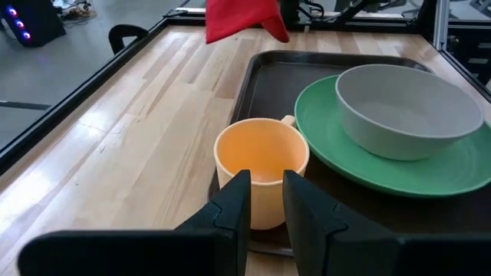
<question>how far r the fingers from the cup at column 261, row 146
No need to be exact. Use a full sentence.</question>
<answer>The cup sits 16 cm from the gripper's fingertips.</answer>
<question>What's the distance from the claw tips to the green plate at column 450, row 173? No need to be exact. Use a full sentence.</question>
<answer>The green plate sits 30 cm from the gripper's fingertips.</answer>
